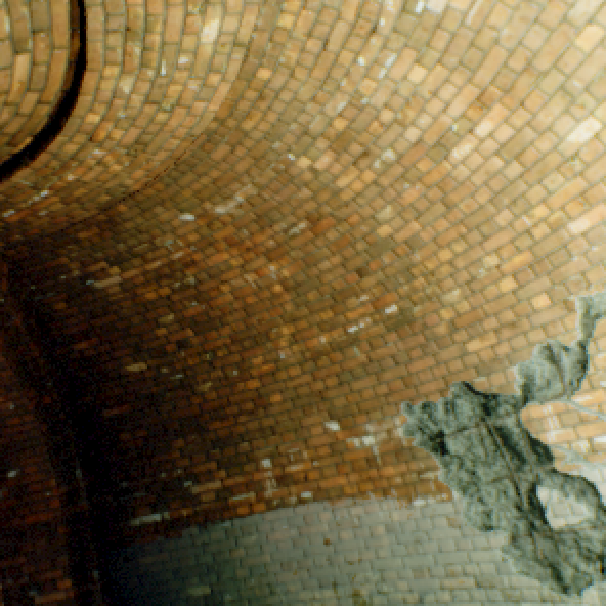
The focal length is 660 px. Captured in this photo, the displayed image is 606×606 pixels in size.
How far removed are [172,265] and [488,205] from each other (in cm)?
252

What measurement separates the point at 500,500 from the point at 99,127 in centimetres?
369

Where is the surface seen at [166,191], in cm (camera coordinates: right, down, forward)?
(-103, -80, 482)

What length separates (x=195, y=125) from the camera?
159 inches

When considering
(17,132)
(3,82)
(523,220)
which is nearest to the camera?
(3,82)

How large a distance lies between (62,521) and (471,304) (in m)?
3.91

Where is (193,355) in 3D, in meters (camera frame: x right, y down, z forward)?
(-1.04, 0.50, 5.96)

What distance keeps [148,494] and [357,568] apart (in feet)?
6.89

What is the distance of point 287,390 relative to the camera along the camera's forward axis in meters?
5.85

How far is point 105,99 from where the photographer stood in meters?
3.55

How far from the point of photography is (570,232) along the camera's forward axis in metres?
3.97

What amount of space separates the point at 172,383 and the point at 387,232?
2546 millimetres

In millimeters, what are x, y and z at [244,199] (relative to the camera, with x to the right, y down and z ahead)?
(-466, -741, 4914)

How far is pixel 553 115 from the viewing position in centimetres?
358

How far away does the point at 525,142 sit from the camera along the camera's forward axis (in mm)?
3802

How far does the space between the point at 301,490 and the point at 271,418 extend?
0.70 meters

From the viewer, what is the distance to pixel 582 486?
432cm

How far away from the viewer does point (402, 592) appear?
17.4 ft

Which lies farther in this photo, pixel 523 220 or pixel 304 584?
pixel 304 584

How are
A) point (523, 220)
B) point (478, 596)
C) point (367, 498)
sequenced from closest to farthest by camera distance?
point (523, 220) < point (478, 596) < point (367, 498)

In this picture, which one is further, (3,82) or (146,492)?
(146,492)

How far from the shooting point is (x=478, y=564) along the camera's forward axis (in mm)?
4945
